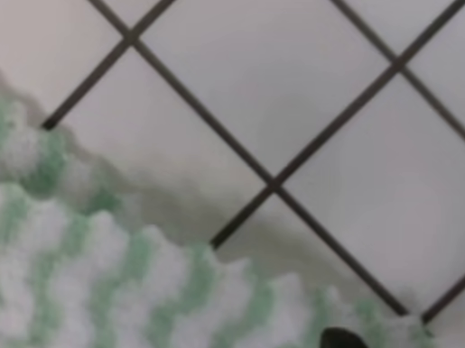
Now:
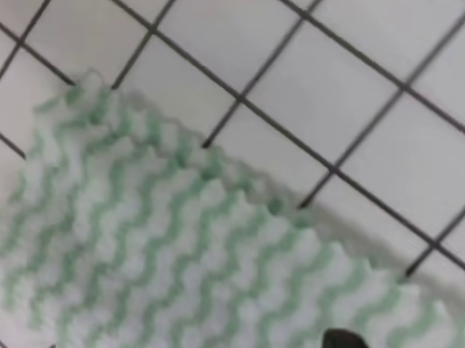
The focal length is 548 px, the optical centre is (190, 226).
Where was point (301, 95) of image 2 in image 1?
[211, 44]
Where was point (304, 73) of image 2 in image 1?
[222, 7]
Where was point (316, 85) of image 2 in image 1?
[239, 32]
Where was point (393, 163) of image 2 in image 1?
[340, 183]
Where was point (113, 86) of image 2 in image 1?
out of view
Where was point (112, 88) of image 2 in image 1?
out of view
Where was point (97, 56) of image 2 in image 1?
out of view
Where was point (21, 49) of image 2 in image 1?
out of view
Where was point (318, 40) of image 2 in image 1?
out of view
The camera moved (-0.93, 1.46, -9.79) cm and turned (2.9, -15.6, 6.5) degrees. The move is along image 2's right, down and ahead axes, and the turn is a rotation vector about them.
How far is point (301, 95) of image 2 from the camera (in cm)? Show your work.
Match in image 1: (211, 44)
Lens distortion: small
Corrected for the turn = (211, 44) rotated by (-2.9, 15.6, -6.5) degrees = (344, 57)
Parallax in x = 344 - 301 = 43 px
Pixels from centre = 344 - 190 = 154 px
Depth = (focal length · move right - pixels from centre · move ahead) / parallax = (548 · (-0.93) - 154 · (-9.79)) / 43 = (-509.64 - (-1507.66)) / 43 = 998.02 / 43 = 23.2 cm
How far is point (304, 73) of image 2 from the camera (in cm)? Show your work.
Match in image 1: (222, 7)
Lens distortion: small
Corrected for the turn = (222, 7) rotated by (-2.9, 15.6, -6.5) degrees = (351, 18)
Parallax in y = 18 - 73 = -55 px
Pixels from centre = 18 - 226 = -208 px
Depth = (focal length · move down - pixels from centre · move ahead) / parallax = (548 · 1.46 - (-208) · (-9.79)) / (-55) = (800.08 - 2036.32) / (-55) = -1236.24 / (-55) = 22.5 cm
